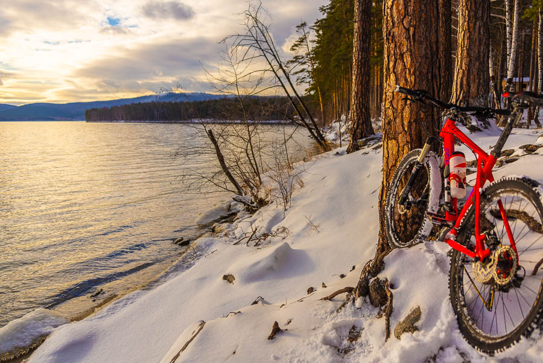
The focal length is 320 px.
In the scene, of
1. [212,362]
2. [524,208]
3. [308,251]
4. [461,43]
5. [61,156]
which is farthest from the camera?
[61,156]

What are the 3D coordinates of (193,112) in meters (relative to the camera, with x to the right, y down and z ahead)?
(-2.28, -2.00, 9.30)

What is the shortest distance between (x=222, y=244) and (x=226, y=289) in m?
2.76

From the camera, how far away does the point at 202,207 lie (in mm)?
10719

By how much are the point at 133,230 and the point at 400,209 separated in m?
7.52

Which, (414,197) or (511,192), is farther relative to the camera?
(414,197)

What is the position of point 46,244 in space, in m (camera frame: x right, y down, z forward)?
(-5.62, 1.57, 7.97)

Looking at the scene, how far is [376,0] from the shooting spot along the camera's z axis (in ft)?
68.5

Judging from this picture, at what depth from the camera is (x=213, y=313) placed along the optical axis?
12.1 ft

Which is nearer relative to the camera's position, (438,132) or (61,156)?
(438,132)

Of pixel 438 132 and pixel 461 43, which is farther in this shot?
pixel 461 43

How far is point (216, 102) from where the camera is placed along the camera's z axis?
9.17m

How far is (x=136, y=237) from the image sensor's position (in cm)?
818

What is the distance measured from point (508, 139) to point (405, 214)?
3.37 meters

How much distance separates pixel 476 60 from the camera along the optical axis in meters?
7.00

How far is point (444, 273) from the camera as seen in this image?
86.5 inches

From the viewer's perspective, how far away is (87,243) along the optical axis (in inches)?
313

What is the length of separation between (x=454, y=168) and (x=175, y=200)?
1034 cm

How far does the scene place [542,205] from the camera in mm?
1481

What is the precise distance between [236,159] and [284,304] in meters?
6.78

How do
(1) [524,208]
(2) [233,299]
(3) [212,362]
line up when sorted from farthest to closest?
(2) [233,299] > (3) [212,362] > (1) [524,208]

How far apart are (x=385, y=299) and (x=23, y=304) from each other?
620cm

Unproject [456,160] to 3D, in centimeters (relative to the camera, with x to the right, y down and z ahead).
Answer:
(144, -16, 249)
